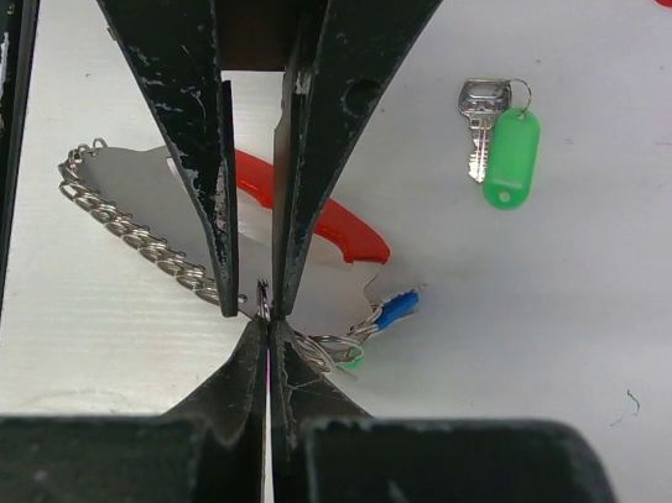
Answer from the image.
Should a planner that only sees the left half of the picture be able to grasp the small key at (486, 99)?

no

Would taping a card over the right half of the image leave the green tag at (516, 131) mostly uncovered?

no

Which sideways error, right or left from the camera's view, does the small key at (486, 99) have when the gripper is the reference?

right

